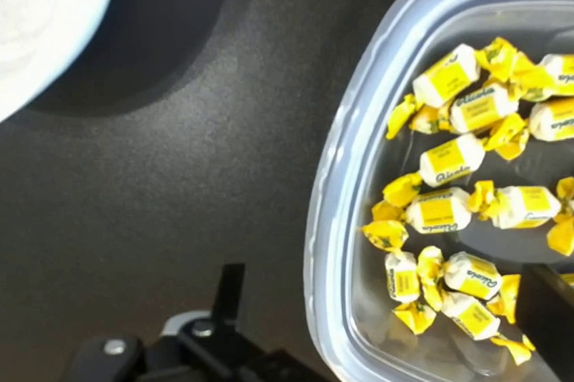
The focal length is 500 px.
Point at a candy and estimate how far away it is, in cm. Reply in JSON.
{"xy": [471, 277], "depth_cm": 21.6}
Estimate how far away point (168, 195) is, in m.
0.240
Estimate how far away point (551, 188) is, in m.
0.211
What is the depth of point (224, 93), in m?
0.221
